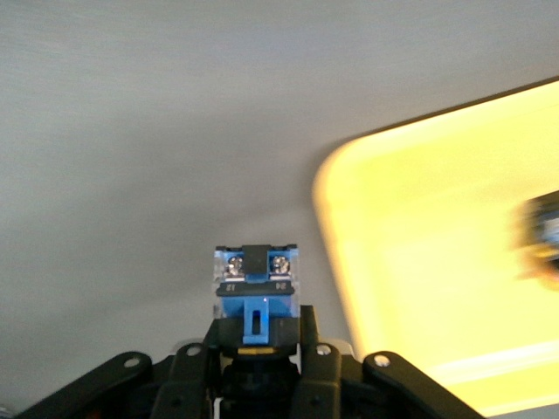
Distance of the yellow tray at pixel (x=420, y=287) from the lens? about 29.7 cm
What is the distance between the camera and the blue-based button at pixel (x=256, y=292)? about 11.8 cm
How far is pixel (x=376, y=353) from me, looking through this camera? about 11.2 cm
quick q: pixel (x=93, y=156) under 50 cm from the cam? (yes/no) yes
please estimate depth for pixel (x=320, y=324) about 32.1 cm
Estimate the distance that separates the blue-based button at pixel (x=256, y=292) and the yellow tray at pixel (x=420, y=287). about 22.6 cm
